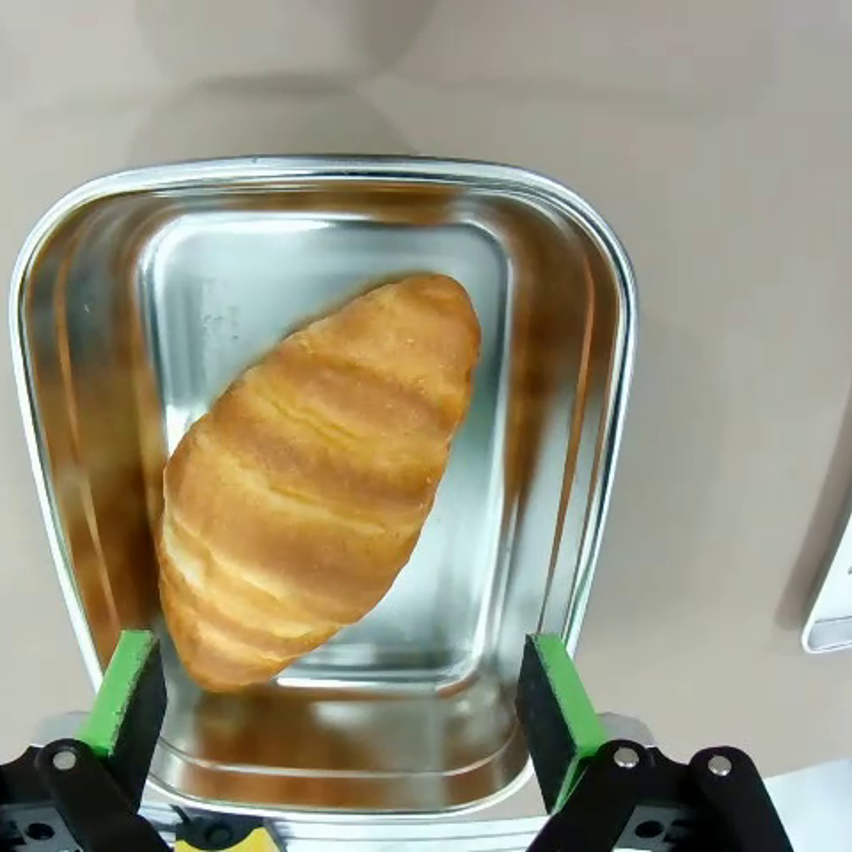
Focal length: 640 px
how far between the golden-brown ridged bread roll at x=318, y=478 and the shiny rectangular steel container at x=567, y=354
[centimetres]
6.2 centimetres.
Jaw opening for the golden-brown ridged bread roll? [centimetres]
5.8 centimetres.
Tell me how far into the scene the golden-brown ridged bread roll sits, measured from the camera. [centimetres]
13.8 centimetres.
